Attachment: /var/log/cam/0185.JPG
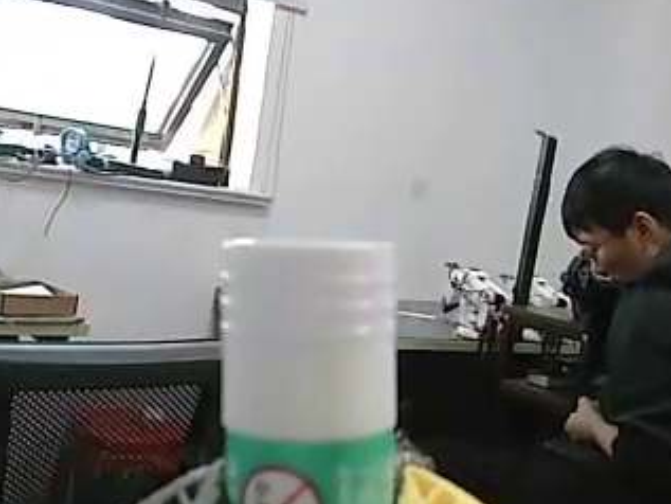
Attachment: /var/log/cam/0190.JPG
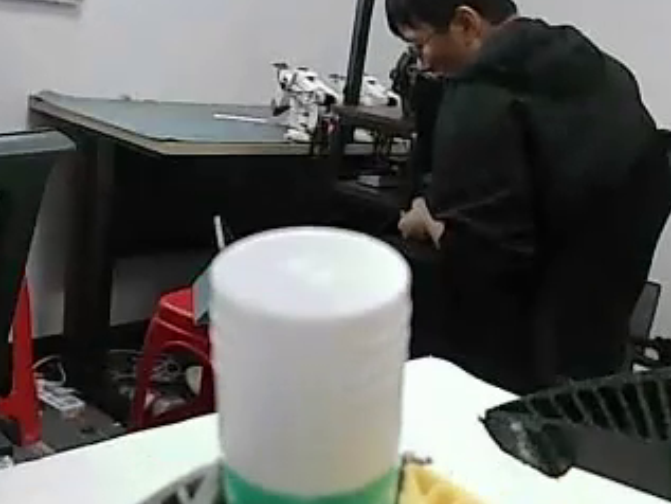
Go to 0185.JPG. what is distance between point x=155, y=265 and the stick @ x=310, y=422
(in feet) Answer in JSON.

{"value_ft": 7.9}

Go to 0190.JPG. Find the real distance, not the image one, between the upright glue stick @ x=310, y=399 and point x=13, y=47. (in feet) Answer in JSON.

{"value_ft": 7.9}

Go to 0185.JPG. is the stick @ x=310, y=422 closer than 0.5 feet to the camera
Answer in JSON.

{"value": true}

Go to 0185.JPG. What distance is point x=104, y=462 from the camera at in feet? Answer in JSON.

{"value_ft": 2.1}

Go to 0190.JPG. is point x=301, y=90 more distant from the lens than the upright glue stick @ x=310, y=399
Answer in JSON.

{"value": true}

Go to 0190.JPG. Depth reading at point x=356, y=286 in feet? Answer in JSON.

{"value_ft": 0.3}

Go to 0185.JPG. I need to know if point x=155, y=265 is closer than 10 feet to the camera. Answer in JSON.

{"value": true}

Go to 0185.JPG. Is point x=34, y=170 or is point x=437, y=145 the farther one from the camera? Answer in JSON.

{"value": "point x=437, y=145"}

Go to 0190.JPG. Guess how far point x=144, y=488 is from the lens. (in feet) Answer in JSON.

{"value_ft": 1.8}

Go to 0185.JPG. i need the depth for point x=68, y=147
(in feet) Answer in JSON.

{"value_ft": 7.8}

